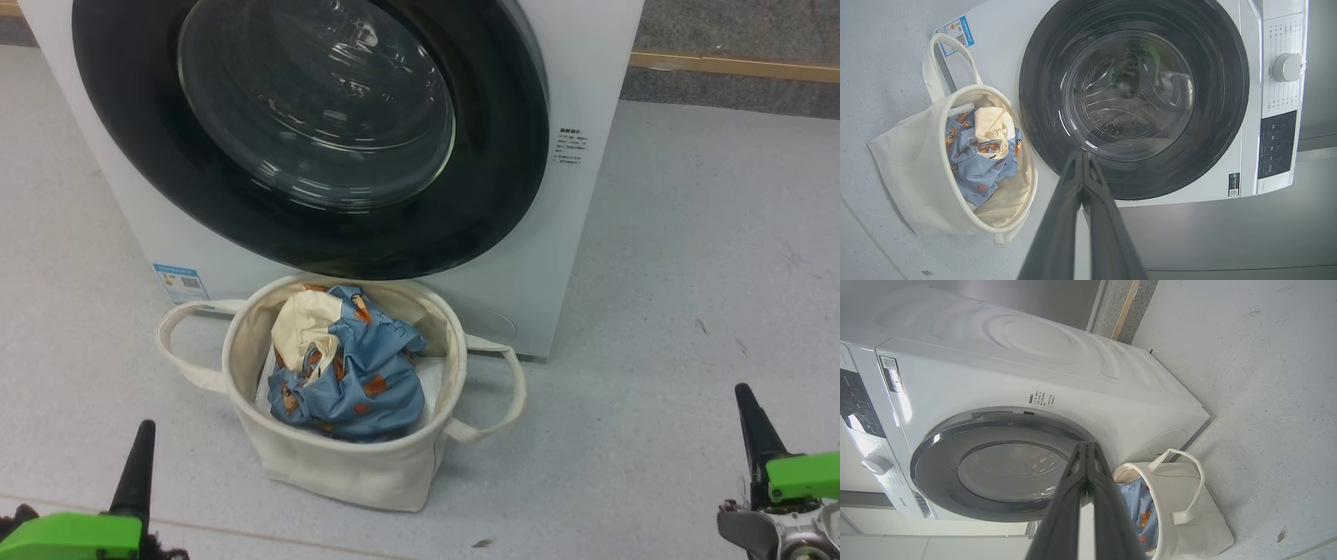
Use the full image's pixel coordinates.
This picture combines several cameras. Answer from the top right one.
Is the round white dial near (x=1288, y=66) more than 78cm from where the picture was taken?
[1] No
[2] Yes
[1]
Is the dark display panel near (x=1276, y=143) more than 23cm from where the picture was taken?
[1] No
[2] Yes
[2]
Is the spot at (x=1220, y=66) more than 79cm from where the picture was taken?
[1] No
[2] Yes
[1]
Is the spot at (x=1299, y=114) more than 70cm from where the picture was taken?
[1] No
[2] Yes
[1]
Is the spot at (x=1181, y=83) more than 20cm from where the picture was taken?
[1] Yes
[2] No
[1]
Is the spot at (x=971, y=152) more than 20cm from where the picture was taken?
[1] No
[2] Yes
[2]
